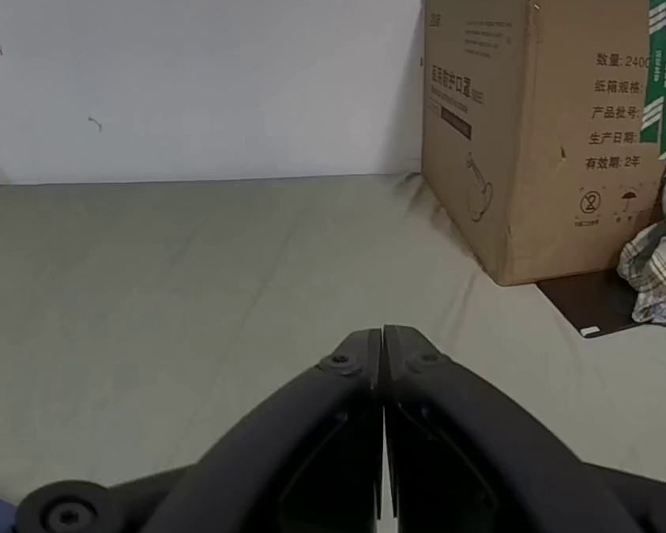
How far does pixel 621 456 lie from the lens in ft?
1.319

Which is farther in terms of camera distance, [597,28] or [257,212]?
[257,212]

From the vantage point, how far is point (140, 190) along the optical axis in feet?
3.683

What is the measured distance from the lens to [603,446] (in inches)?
16.52

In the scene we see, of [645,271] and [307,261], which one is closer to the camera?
[645,271]

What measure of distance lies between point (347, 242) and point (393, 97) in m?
0.495

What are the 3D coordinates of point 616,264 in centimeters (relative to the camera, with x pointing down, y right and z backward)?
(2.3, 50.5, -71.1)

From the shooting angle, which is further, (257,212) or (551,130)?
(257,212)

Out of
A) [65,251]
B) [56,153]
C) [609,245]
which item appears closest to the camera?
[609,245]

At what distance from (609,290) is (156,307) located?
72.4cm

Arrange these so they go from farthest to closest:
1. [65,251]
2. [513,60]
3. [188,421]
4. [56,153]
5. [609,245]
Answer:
[56,153]
[65,251]
[609,245]
[513,60]
[188,421]

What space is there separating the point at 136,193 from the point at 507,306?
925 mm

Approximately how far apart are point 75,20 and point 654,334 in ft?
4.757

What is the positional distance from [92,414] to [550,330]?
0.607m

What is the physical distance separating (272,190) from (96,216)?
1.433ft

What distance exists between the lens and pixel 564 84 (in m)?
0.544

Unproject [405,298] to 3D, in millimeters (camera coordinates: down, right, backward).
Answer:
(52, 111, -701)

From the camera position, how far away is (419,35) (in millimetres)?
1038

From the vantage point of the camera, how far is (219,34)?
3.328 ft

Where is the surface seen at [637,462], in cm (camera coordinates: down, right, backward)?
(23.5, 30.6, -39.0)

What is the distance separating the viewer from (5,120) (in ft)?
3.588

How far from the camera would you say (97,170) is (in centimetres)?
118.6

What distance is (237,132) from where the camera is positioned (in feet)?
3.771
